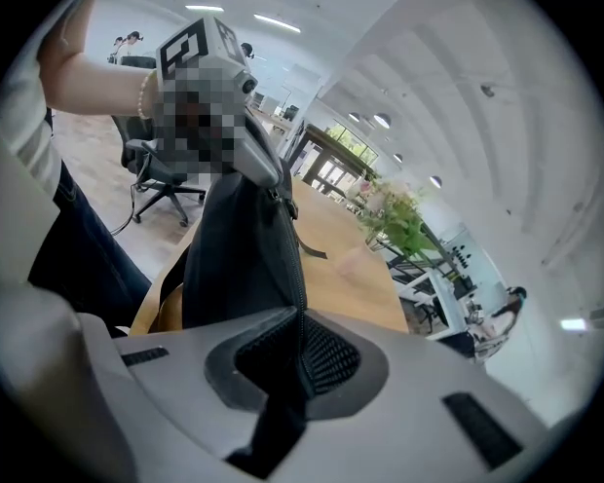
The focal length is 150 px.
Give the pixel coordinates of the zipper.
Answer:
(291,250)

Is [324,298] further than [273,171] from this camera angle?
Yes

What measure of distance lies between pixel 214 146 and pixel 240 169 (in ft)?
0.110

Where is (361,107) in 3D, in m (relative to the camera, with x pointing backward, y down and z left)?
(-3.998, -4.888, -2.196)

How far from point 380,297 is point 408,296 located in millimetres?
2306

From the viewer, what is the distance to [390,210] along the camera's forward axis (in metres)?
0.292

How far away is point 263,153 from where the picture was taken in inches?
5.30

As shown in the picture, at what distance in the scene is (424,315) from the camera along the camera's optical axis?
7.240 ft

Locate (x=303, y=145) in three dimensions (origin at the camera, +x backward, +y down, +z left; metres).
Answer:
(-0.726, -0.532, -0.008)

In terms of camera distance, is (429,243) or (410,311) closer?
(429,243)

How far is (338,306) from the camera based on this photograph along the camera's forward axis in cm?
36.9

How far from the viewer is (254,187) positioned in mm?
151

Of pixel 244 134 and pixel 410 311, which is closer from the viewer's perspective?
pixel 244 134

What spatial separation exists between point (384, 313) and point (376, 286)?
0.105 meters

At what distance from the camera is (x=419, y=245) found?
0.973 ft

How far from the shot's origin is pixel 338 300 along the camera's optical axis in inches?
15.07

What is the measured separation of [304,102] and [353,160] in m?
4.781

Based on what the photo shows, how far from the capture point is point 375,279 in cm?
54.5
